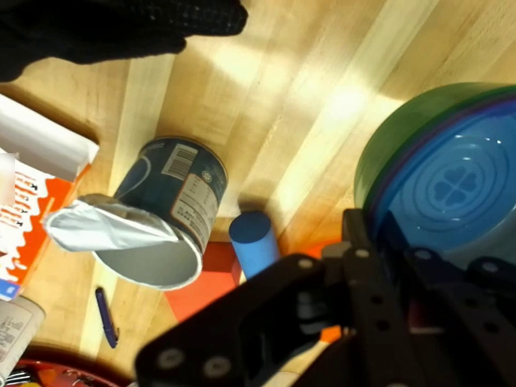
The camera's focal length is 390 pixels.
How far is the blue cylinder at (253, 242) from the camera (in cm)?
33.6
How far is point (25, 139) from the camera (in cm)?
30.2
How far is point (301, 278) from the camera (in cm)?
11.1
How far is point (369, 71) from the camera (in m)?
0.26
